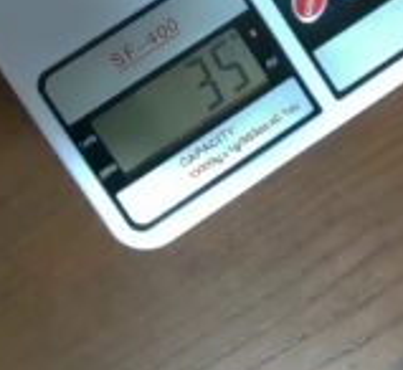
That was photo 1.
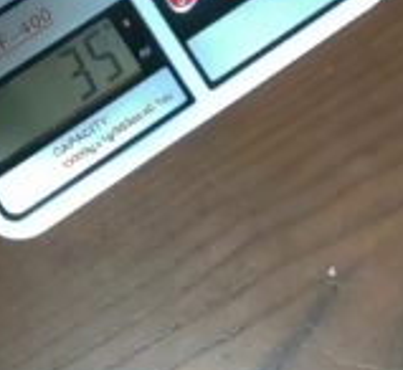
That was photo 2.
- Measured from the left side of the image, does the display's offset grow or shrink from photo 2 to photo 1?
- Grow.
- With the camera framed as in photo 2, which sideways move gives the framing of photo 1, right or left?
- Left.
